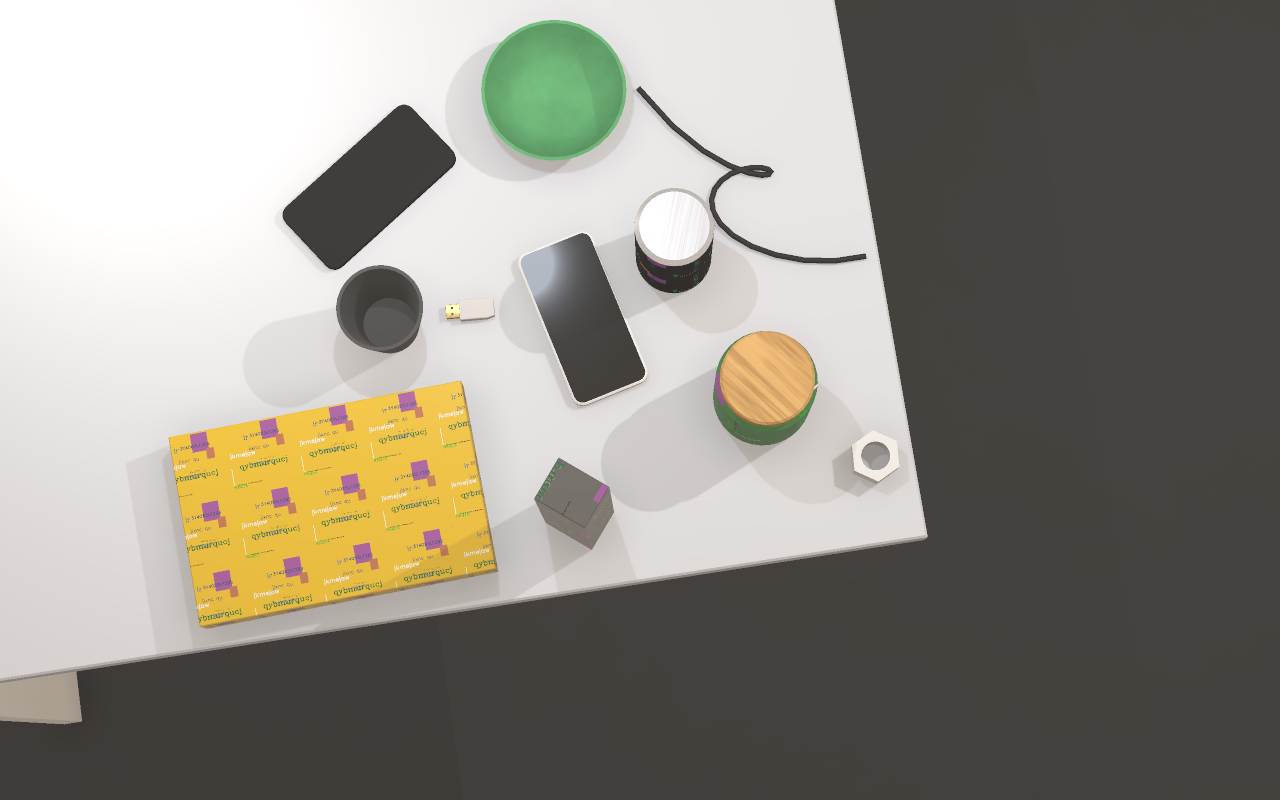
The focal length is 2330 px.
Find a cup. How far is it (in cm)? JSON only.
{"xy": [380, 309], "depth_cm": 203.0}
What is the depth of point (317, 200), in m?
2.041
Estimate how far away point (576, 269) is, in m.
2.030
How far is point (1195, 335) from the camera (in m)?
2.695
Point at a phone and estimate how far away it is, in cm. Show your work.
Position in the image: (369, 187)
Edge pixels: (306, 244), (432, 129)
Size in the image = sqrt((432 - 306)^2 + (244 - 129)^2) = 171 px
Physical size: about 15.0 cm
Depth = focal length * physical size / size in the image = 2330 * 15.0 / 171 = 204.4 cm
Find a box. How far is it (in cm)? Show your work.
Position in the image: (332, 505)
Edge pixels: (184, 533), (480, 476)
Size in the image = sqrt((480 - 184)^2 + (533 - 476)^2) = 301 px
Physical size: about 25.5 cm
Depth = focal length * physical size / size in the image = 2330 * 25.5 / 301 = 197.4 cm
